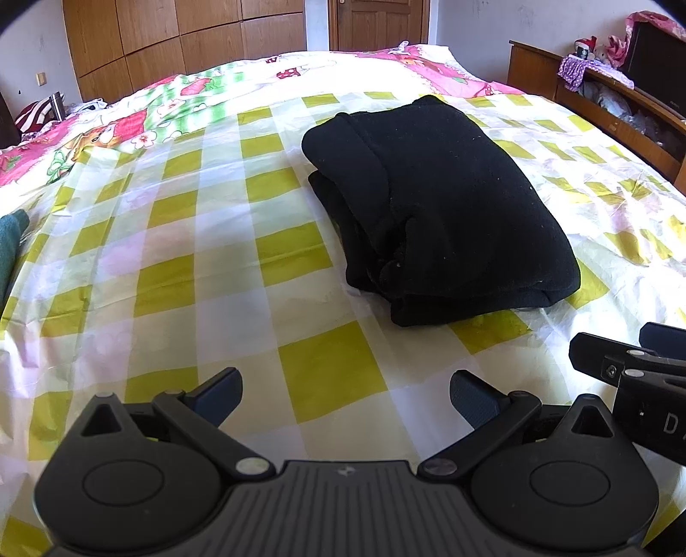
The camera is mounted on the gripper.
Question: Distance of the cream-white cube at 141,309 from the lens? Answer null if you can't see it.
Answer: null

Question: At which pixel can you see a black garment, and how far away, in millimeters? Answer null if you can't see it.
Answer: 441,210, 164mm

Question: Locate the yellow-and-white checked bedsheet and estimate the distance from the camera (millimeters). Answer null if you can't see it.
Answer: 223,266, 244mm

